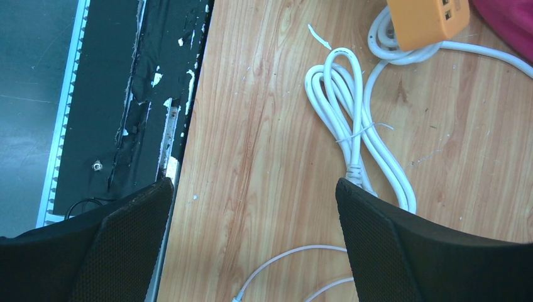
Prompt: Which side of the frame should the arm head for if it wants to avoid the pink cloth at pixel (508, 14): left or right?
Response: left

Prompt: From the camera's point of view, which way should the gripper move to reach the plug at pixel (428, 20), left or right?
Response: right

